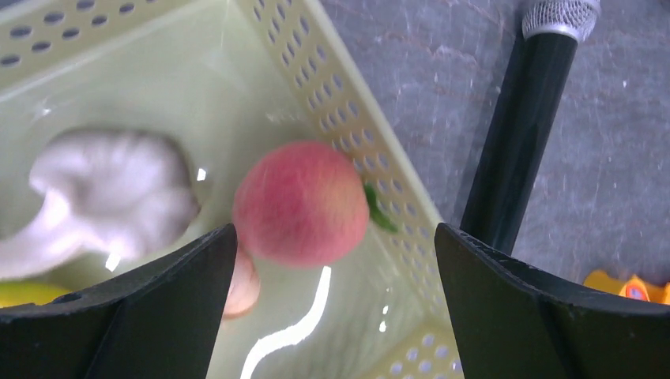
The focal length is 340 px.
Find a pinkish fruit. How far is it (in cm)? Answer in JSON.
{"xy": [301, 212], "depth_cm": 16.3}
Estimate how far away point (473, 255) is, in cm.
10.6
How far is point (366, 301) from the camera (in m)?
0.245
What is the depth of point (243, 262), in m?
0.184
